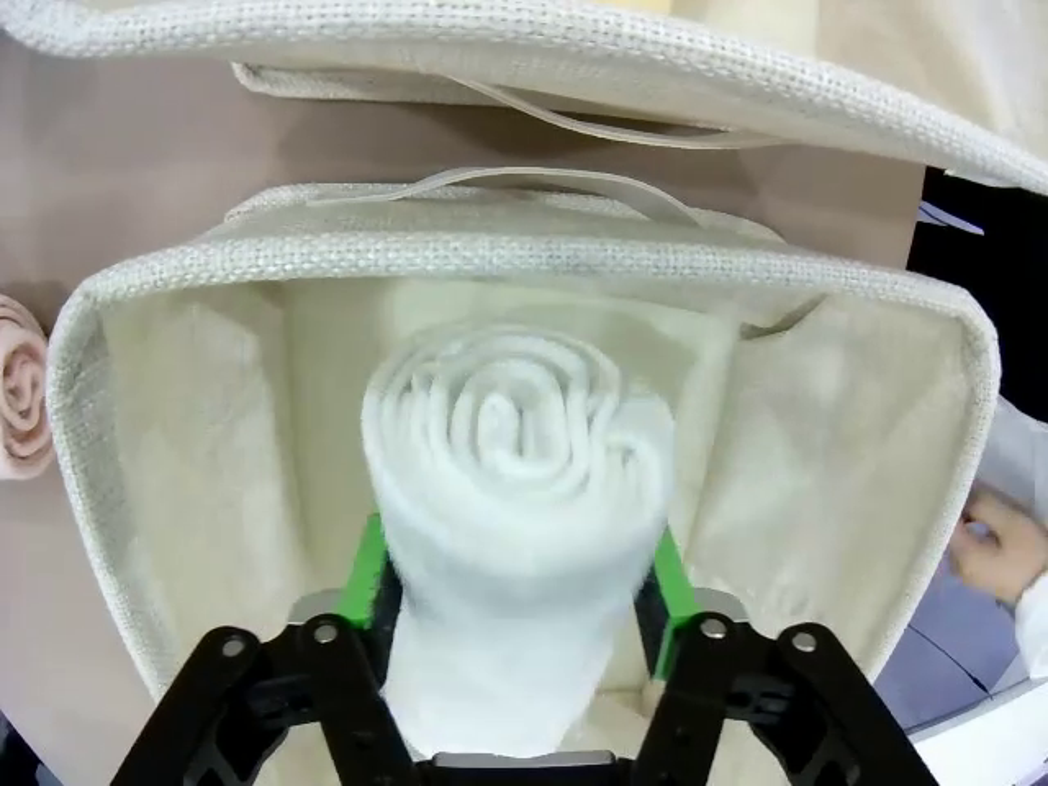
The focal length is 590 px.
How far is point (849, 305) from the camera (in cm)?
18.5
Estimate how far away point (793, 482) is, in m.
0.217
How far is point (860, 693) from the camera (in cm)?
8.0
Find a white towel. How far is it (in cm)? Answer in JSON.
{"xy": [516, 492], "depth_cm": 10.4}
